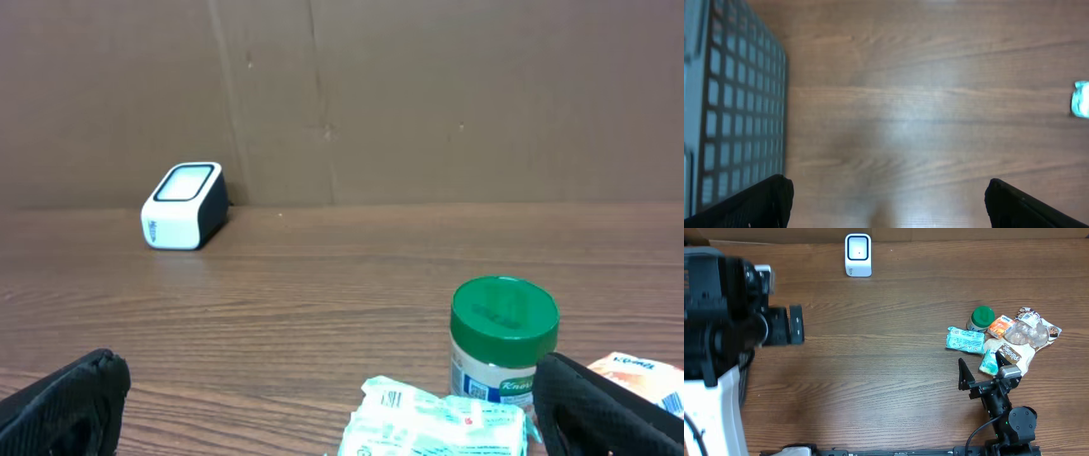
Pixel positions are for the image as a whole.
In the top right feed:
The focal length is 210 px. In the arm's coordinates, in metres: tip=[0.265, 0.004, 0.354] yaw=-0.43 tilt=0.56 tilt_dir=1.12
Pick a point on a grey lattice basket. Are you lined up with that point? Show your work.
Grey lattice basket: at (735, 107)
Spot straight below the gripper: (884, 146)
Error right in the image ≈ -0.197 m
Error up in the image ≈ 0.057 m
Image right, in the arm's axes = (cos(yaw), sin(yaw)) = (cos(-0.43), sin(-0.43)) = (0.909, -0.417)
Image up, in the arm's axes = (-sin(yaw), cos(yaw)) = (0.417, 0.909)
Move = error right × image right + error up × image up = -0.197 × (0.909, -0.417) + 0.057 × (0.417, 0.909) = (-0.155, 0.134) m
Goal = tip + move = (0.265, 0.004) + (-0.155, 0.134) = (0.110, 0.138) m
Distance to move = √((-0.155)² + 0.134²) = 0.205 m
Lined up (within 0.02 m)? 0.205 ≥ 0.02, so no
